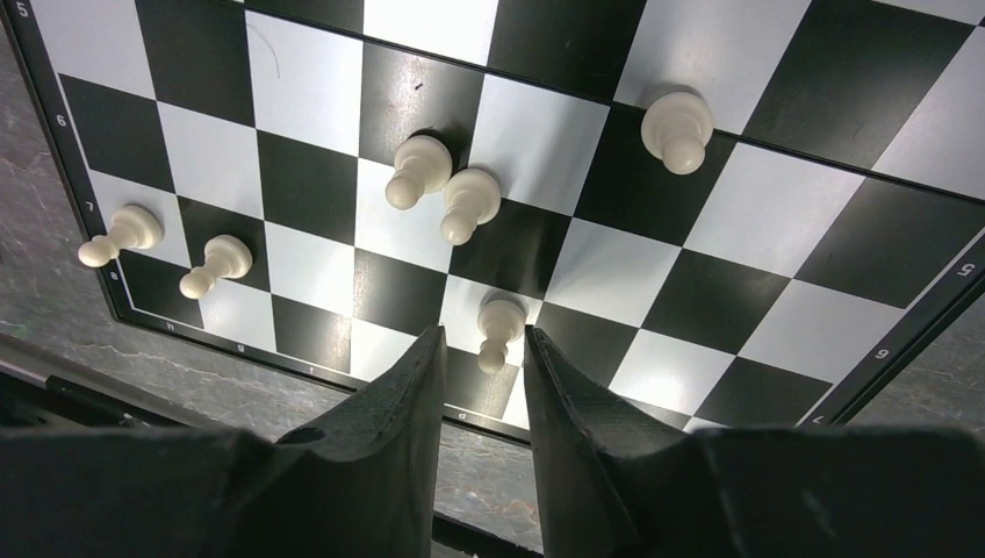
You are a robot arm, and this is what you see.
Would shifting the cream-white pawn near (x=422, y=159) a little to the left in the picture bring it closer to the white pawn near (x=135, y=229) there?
yes

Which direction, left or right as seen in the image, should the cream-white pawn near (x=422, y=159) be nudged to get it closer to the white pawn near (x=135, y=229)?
left

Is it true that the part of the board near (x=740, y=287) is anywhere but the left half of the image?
yes

